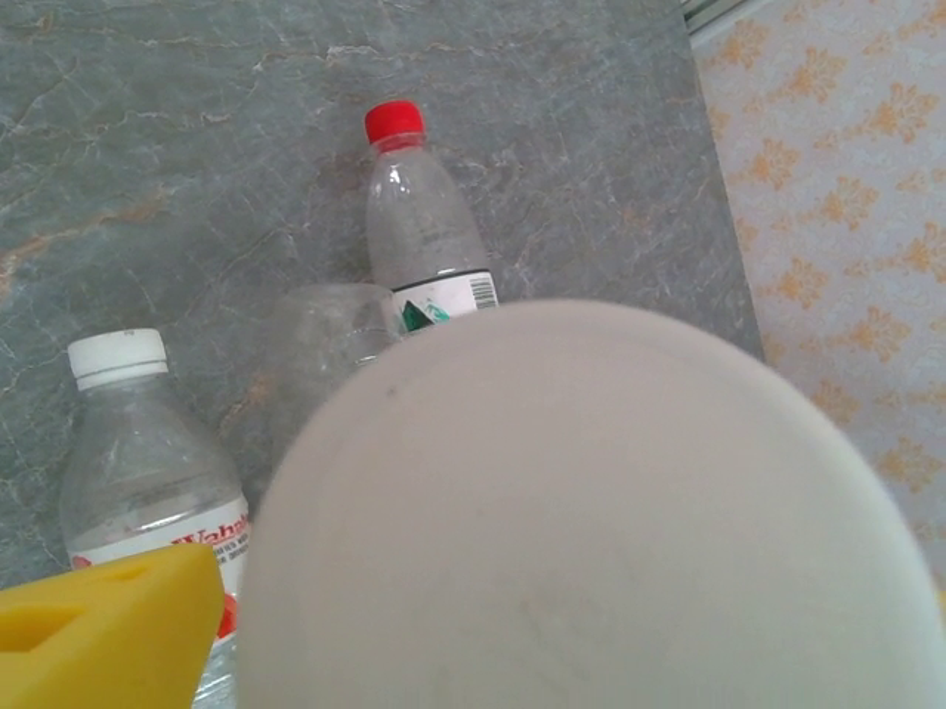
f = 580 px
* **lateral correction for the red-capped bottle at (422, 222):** Left
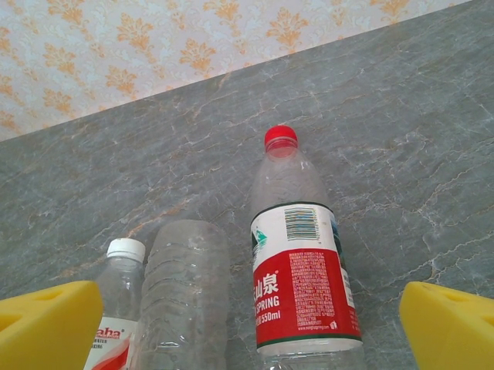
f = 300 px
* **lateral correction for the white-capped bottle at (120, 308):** Left
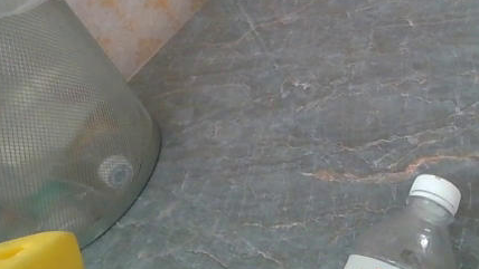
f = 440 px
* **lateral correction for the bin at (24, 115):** Left
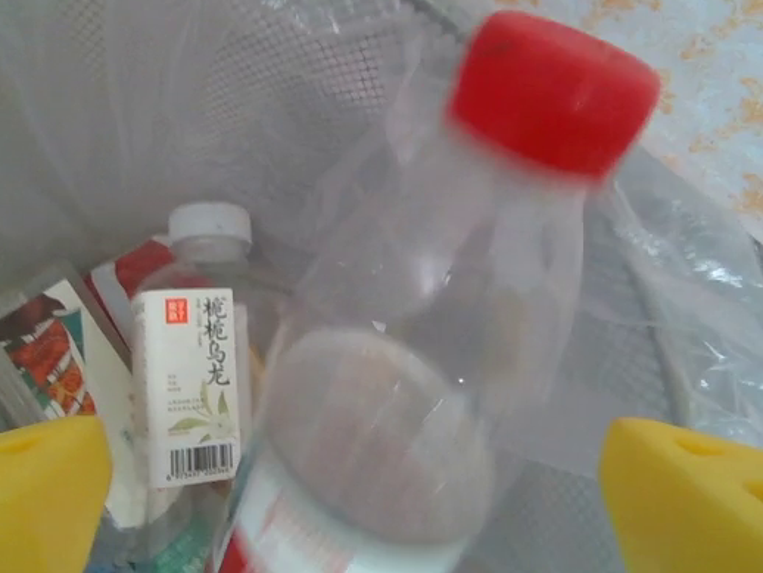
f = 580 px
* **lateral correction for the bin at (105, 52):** Left
